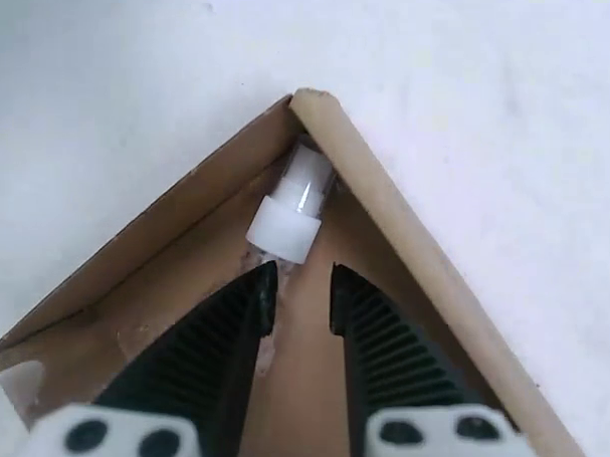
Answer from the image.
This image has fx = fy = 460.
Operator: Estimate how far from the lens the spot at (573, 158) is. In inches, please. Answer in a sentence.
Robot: I'd say 6.1 inches.
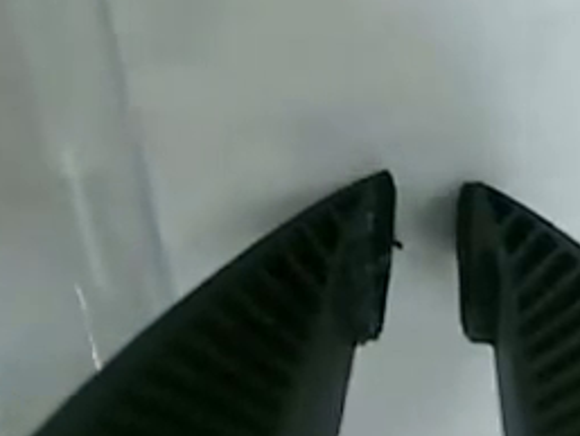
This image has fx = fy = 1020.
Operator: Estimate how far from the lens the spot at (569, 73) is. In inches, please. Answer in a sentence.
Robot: I'd say 5.5 inches.
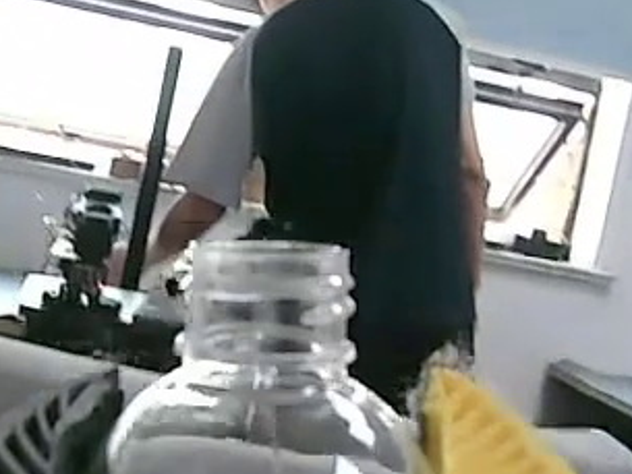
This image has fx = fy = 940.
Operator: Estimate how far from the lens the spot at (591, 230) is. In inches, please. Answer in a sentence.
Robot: I'd say 99.4 inches.
